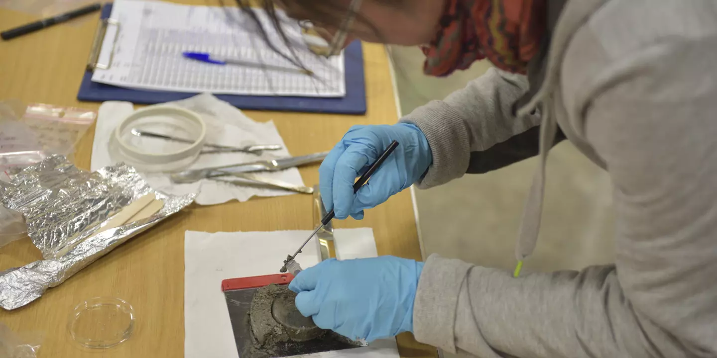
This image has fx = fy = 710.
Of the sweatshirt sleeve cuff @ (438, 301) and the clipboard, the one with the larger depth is the clipboard.
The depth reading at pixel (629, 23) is 45.6 cm.
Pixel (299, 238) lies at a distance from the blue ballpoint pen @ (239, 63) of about 26.4 cm.
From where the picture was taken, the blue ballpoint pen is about 83.3 cm away.
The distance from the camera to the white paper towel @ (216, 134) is 75.9 cm.
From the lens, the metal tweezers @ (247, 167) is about 72.3 cm away.
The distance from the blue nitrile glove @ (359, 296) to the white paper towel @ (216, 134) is 26.7 cm.
